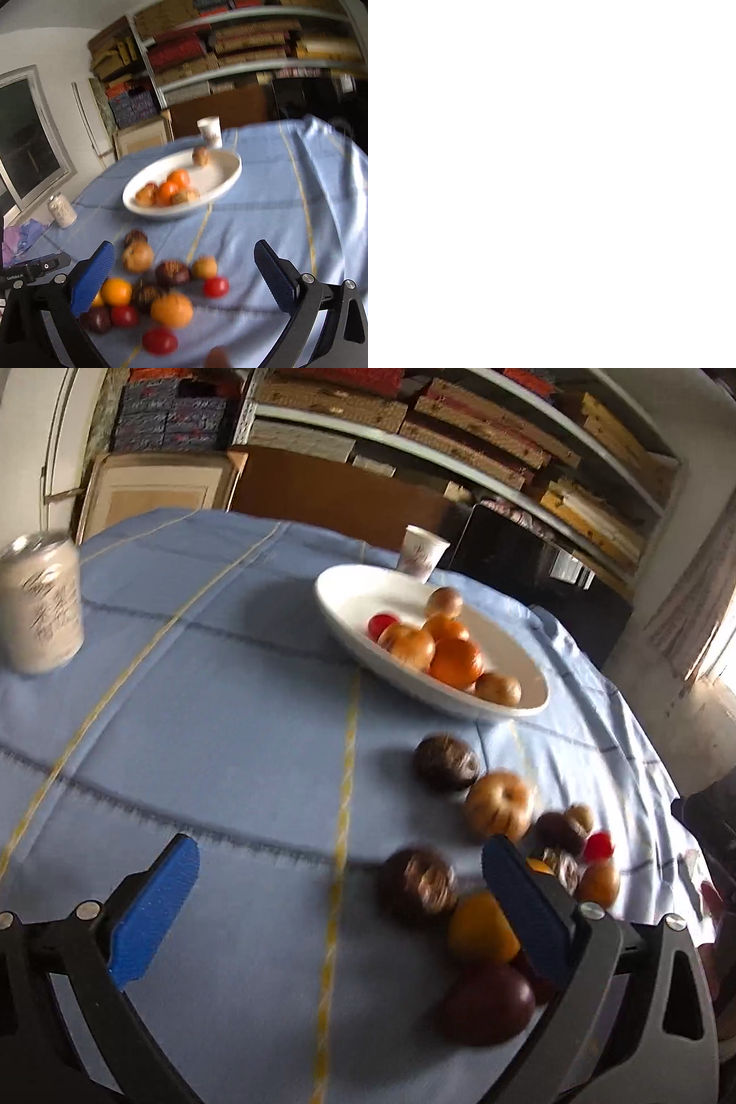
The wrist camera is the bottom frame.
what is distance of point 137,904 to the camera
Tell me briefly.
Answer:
The estimated depth of point 137,904 from the camera is 62 mm.
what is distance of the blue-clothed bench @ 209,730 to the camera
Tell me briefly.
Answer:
The estimated depth of the blue-clothed bench @ 209,730 from the camera is 186 mm.
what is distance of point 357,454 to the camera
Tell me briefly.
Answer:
The estimated depth of point 357,454 from the camera is 1025 mm.
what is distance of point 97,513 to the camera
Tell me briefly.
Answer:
The estimated depth of point 97,513 from the camera is 835 mm.
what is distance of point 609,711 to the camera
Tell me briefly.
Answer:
The estimated depth of point 609,711 from the camera is 470 mm.
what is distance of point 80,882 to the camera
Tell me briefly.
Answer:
The estimated depth of point 80,882 from the camera is 100 mm.
